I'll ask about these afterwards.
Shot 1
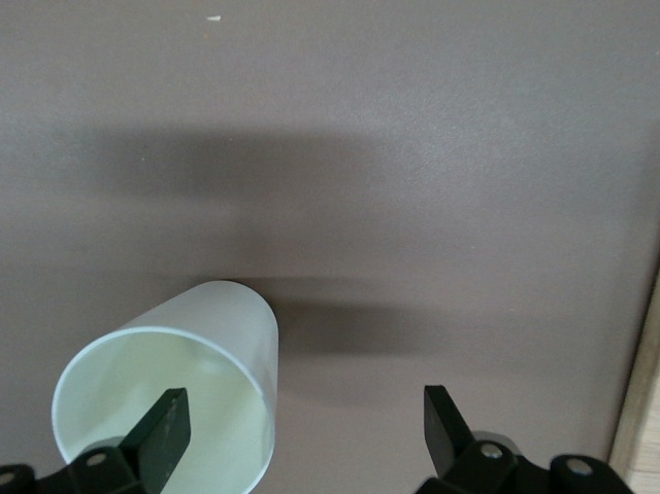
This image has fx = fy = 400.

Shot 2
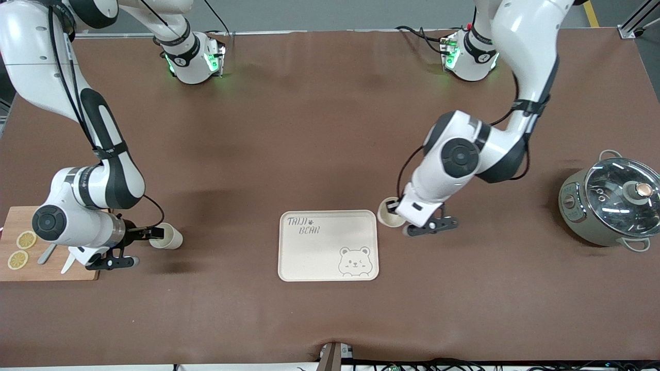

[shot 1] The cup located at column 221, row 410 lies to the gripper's left.
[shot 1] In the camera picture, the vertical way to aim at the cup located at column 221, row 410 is down.
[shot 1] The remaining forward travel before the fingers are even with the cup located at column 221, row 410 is 0.026 m.
